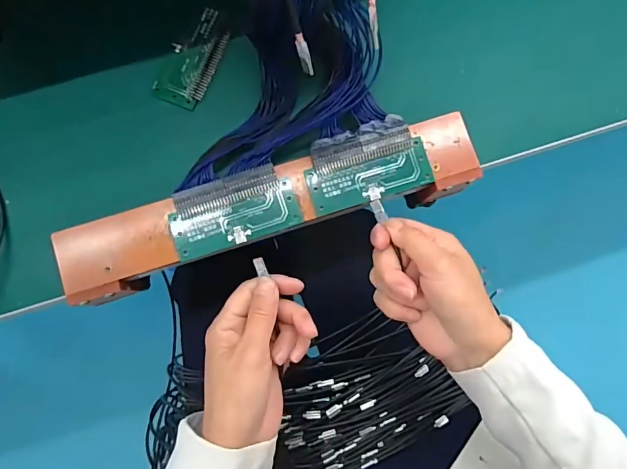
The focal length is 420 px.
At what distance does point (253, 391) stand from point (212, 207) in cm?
13.8

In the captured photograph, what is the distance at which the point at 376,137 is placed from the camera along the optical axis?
33.6 cm

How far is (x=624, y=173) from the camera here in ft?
4.45

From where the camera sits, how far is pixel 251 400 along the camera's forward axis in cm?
28.5

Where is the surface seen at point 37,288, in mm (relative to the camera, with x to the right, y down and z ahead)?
(-234, 46, 359)

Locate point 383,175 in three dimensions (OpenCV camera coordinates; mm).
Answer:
(56, -47, 338)

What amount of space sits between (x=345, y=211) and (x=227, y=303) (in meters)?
0.12

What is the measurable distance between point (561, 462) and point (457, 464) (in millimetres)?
109

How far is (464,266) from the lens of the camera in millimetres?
305

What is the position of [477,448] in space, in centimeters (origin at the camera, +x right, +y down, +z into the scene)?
(15.7, 20.4, 40.4)

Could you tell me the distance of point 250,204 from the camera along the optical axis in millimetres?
329

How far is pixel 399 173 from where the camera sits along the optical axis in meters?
0.34

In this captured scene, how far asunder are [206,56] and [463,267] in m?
0.26

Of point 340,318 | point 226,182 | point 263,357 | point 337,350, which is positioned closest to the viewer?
point 263,357

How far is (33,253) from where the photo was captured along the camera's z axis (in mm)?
352

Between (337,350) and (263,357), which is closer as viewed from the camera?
(263,357)

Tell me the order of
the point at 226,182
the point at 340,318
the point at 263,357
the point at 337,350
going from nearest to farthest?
the point at 263,357 → the point at 226,182 → the point at 337,350 → the point at 340,318

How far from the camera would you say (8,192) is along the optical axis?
1.110 feet

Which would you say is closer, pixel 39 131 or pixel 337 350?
pixel 39 131

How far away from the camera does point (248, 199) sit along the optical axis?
329 mm

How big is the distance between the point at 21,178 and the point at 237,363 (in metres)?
0.23

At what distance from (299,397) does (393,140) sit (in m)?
0.26

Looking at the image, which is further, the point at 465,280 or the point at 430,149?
the point at 430,149
